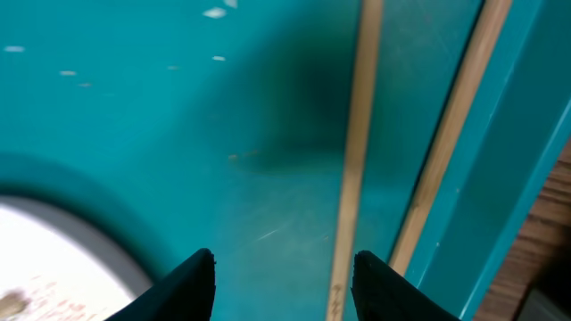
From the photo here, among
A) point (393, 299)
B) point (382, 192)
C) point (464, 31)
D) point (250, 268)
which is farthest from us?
point (250, 268)

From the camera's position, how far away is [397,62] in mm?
104

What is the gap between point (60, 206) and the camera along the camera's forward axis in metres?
0.149

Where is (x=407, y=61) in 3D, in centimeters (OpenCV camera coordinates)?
(4.5, -3.5, 10.4)

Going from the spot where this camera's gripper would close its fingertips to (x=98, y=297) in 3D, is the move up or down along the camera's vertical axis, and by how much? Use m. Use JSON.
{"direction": "down", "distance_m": 0.038}

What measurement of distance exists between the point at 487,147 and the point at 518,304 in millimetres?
77

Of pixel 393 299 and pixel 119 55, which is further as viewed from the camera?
pixel 119 55

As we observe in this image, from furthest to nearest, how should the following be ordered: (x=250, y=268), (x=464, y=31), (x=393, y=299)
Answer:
(x=250, y=268) > (x=464, y=31) > (x=393, y=299)

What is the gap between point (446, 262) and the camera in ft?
0.392

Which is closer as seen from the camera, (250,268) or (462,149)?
(462,149)

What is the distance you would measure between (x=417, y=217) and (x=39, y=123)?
177 mm

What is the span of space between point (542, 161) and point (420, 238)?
0.166ft

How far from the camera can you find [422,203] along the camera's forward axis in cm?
11.6

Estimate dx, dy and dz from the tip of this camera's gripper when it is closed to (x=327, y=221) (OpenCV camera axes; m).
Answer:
(0.020, -0.008, 0.032)

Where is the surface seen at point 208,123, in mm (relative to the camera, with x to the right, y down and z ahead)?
(-32, -15, 123)

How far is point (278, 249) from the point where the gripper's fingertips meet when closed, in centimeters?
4.1

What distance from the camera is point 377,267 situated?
0.259 feet

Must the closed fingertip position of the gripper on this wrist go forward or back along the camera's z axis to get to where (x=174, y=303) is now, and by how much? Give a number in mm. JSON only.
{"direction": "back", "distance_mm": 32}

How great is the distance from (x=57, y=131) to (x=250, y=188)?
9.7 centimetres

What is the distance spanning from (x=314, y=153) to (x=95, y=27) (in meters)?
0.105

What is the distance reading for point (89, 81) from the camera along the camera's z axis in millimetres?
126

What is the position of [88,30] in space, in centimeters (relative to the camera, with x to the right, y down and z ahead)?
(-8.1, -5.4, 12.0)

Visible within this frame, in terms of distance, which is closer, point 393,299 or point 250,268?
point 393,299

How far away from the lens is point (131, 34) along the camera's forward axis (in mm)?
117

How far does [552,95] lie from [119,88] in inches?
6.32

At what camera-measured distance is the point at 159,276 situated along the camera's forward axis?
151 millimetres

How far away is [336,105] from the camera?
0.112 meters
